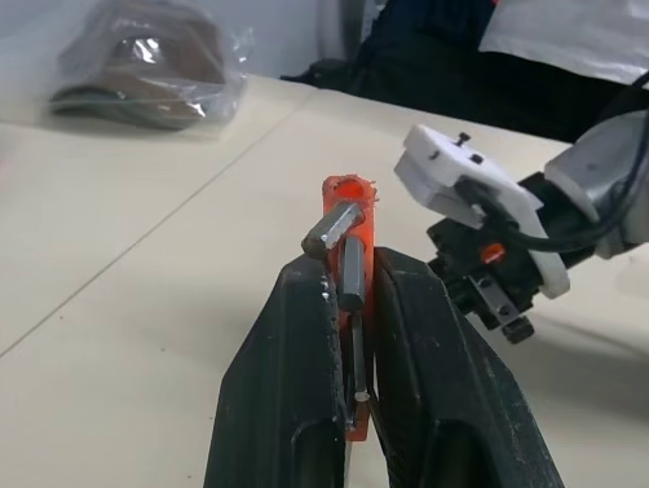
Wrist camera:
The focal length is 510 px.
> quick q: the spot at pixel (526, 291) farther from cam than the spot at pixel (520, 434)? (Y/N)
Y
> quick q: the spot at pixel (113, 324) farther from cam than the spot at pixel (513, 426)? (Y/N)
Y
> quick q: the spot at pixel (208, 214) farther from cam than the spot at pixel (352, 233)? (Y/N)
Y
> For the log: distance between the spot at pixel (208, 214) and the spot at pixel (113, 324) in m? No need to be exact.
Looks like 0.13 metres.
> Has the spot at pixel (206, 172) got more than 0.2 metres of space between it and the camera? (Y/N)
Y
